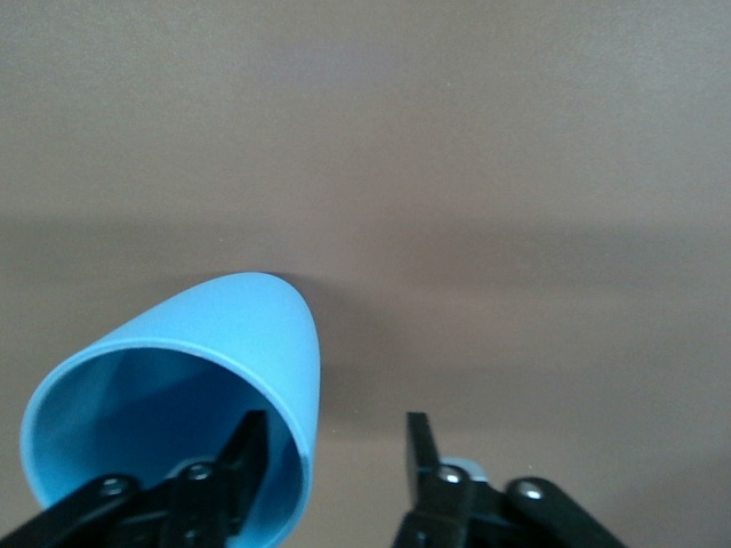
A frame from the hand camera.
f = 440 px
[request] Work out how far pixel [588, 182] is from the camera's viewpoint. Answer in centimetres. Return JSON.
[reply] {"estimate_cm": 19.9}
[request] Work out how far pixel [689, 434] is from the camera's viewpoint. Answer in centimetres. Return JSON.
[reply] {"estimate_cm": 23.7}
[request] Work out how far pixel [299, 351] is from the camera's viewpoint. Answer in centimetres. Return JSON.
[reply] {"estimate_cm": 15.0}
